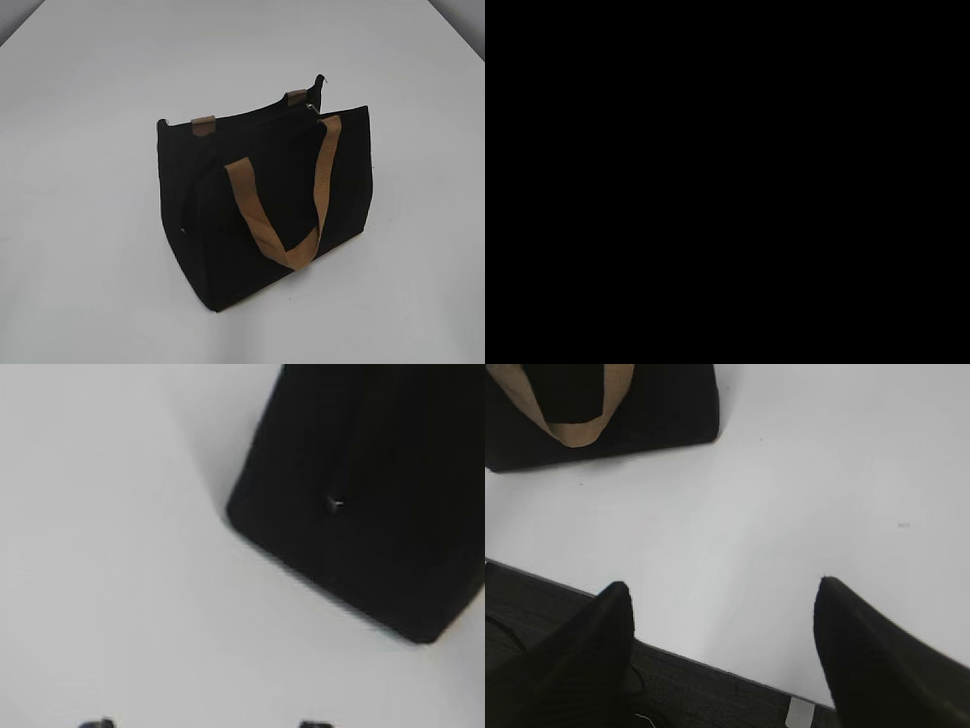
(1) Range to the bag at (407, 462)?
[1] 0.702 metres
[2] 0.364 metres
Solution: [2]
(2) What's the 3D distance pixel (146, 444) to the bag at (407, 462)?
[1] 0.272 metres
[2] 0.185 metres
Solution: [2]
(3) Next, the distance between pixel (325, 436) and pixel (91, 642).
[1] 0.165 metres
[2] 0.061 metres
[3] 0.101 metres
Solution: [1]
